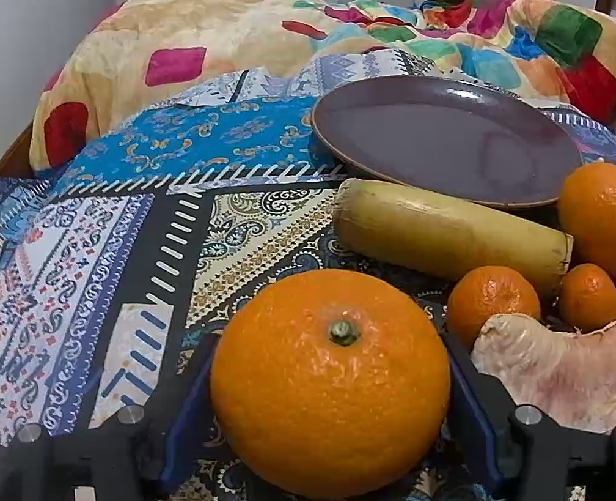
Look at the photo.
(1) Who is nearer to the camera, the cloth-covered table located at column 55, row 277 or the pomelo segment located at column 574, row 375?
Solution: The pomelo segment.
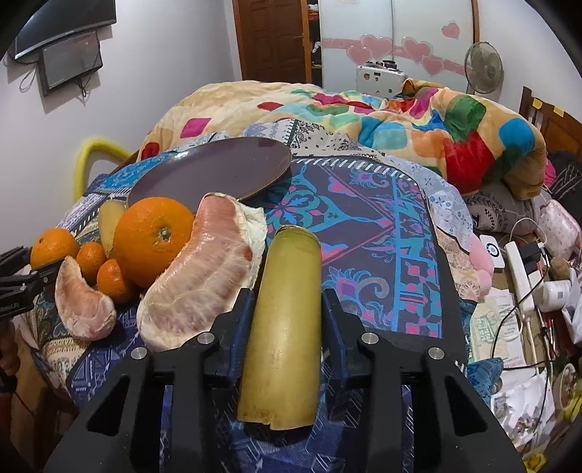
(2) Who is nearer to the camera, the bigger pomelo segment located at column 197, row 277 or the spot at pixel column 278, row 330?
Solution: The spot at pixel column 278, row 330.
